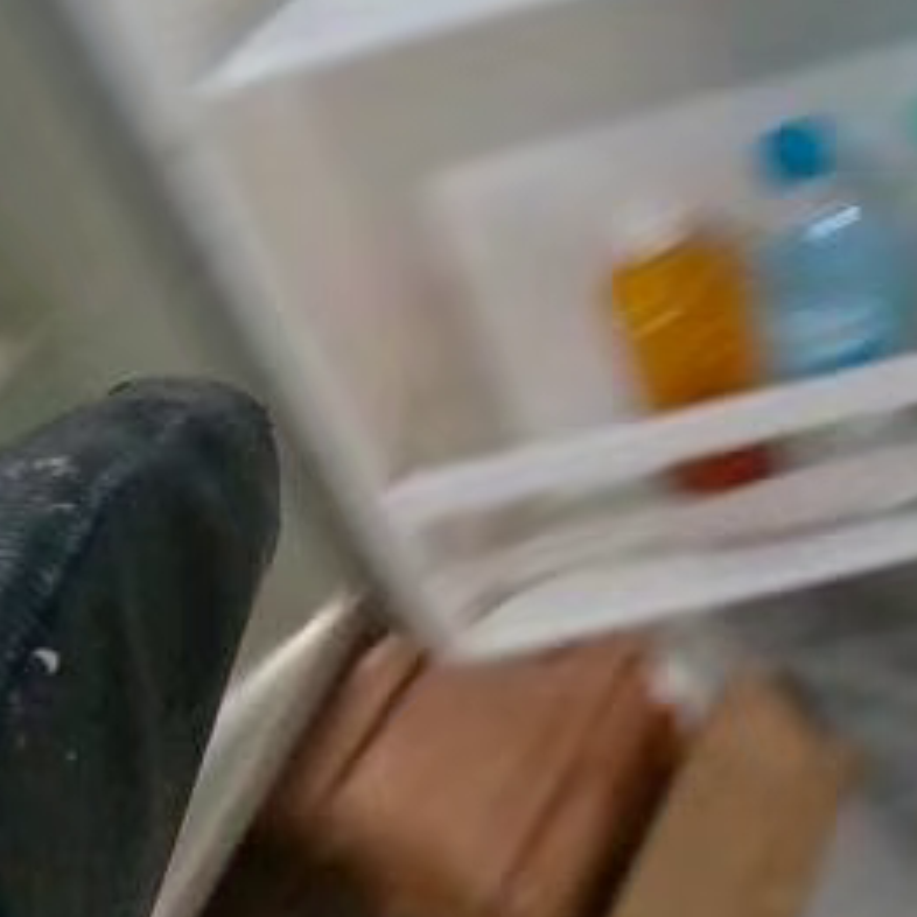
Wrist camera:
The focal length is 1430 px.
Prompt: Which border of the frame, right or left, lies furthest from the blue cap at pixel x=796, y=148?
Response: left

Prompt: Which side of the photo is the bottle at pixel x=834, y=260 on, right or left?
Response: right

